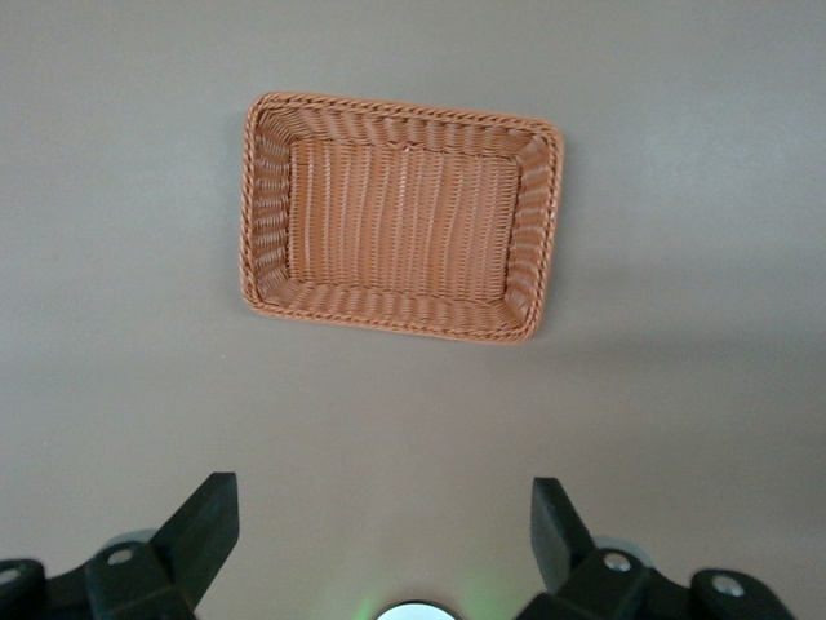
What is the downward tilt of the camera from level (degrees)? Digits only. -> 79
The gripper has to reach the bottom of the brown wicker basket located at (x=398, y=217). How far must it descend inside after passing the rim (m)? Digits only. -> 0.06
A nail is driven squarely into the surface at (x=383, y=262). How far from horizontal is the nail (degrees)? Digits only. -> 89
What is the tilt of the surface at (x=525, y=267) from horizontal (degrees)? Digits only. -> 66
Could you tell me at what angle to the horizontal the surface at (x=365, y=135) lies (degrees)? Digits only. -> 62
